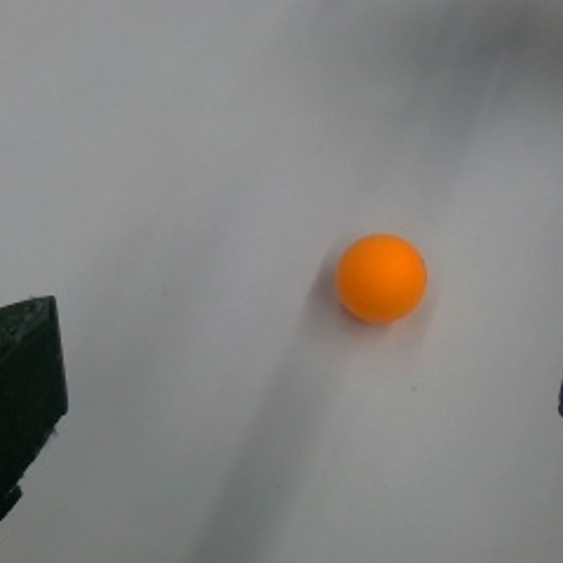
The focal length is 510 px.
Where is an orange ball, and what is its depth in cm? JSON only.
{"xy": [378, 268], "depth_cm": 21.9}
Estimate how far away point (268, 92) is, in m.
0.314
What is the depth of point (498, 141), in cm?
29.1
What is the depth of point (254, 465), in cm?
22.1
